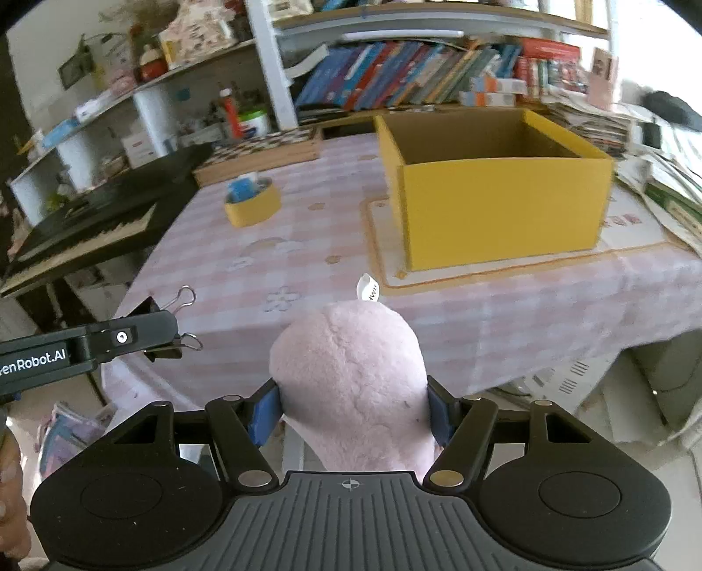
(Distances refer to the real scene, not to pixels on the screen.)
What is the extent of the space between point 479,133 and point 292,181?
13.25 inches

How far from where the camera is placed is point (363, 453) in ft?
0.340

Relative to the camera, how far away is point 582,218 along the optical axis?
283 millimetres

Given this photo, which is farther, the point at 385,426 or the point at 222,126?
the point at 222,126

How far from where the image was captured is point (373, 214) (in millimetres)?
428

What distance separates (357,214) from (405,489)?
41.3cm

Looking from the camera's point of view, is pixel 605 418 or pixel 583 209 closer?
pixel 583 209

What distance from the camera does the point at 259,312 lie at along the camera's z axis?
0.330 metres

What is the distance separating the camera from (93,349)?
98 mm

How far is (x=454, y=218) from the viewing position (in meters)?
0.288

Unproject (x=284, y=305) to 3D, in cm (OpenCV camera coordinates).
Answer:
(-7.0, 0.2, 33.1)

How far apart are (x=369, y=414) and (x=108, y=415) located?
4.146 feet

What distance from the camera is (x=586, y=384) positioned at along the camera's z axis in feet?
2.381

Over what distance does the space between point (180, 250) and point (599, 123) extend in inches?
35.49

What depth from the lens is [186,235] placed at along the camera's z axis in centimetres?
49.6

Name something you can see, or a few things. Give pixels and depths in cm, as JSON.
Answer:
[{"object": "box", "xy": [500, 207], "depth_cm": 27.7}, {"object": "pink plush toy", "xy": [351, 374], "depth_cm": 11.2}]

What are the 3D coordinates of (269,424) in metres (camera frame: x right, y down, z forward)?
(-0.028, 0.041, 0.103)

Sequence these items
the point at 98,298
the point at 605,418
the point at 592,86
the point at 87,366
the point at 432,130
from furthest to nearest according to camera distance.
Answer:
the point at 98,298 → the point at 605,418 → the point at 592,86 → the point at 432,130 → the point at 87,366
